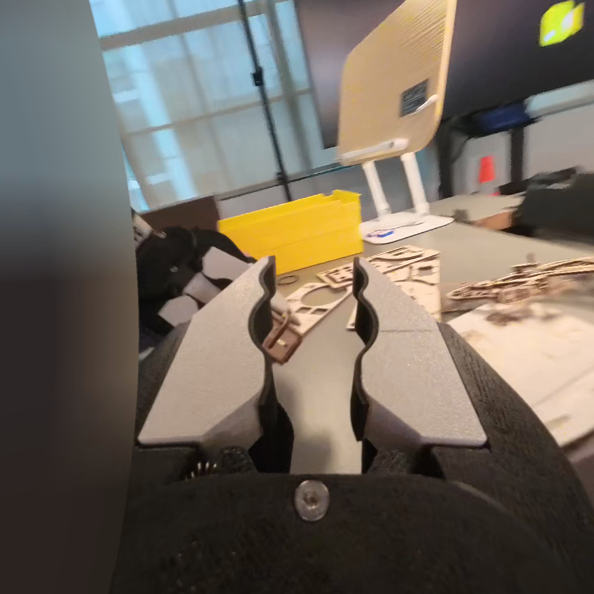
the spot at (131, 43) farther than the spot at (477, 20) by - 45 inches
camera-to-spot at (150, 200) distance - 113 inches
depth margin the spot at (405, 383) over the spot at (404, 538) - 1 inch
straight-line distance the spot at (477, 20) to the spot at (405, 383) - 76 inches
